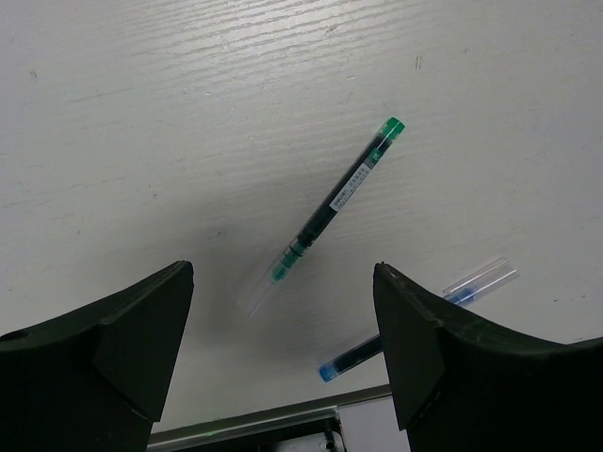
- Guess how far point [332, 23] is from the lens. Answer in a sentence.
- Along the camera's viewing axis, point [332, 23] is 18.5 cm out.
- Along the viewing direction, how far away is point [432, 281]? Answer in a sentence.
- The depth of point [432, 281] is 23.4 cm.
- Point to a blue-tipped pen, then give the depth in centimeters.
- [476, 285], 23.7 cm
- is there a green-tipped pen here
Yes or no?
- yes
